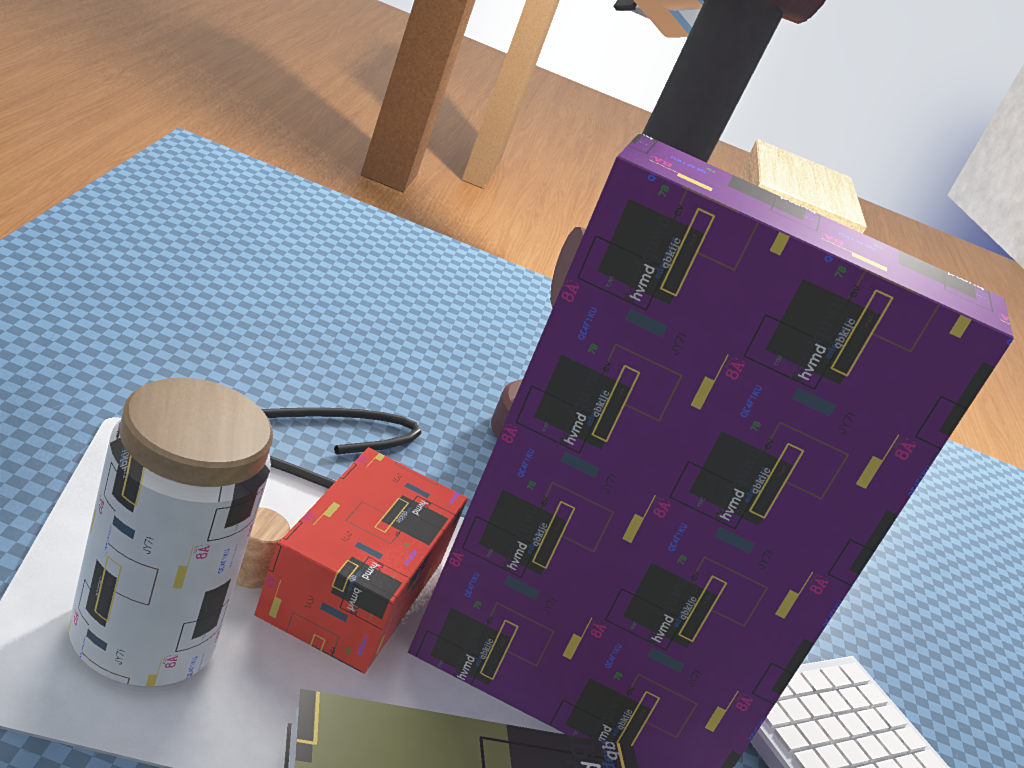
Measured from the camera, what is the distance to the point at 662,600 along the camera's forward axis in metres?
0.631

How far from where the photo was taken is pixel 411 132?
10.666 feet

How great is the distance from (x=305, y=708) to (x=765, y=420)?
274 mm

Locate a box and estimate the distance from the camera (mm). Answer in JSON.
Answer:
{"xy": [360, 559], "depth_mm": 665}

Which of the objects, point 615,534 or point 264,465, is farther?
point 615,534

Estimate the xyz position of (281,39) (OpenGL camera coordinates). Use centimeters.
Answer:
(-80.6, 120.5, -411.2)

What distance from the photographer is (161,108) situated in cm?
324.1

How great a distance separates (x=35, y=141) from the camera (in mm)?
2813

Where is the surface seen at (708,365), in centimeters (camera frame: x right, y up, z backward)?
(9.5, 0.9, -57.0)

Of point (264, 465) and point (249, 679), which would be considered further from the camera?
point (249, 679)

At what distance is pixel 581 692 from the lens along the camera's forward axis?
67.1cm

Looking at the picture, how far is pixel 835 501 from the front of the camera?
0.579 m

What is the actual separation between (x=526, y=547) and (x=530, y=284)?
59.4 cm

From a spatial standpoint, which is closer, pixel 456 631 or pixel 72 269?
pixel 456 631

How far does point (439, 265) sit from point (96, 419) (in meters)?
0.458

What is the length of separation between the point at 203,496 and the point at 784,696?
1.355 feet

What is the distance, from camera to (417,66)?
3.165 meters

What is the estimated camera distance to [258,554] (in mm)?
683
